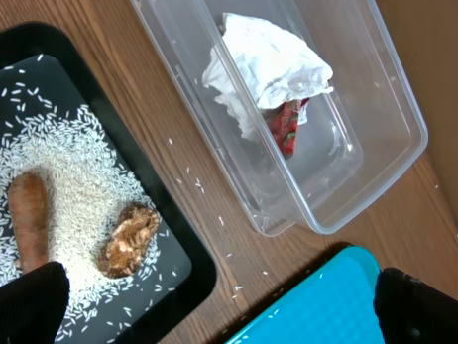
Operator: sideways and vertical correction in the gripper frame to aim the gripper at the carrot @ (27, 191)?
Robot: left: 15 centimeters, down: 5 centimeters
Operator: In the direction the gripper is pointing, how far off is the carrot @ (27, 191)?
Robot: roughly 14 centimeters
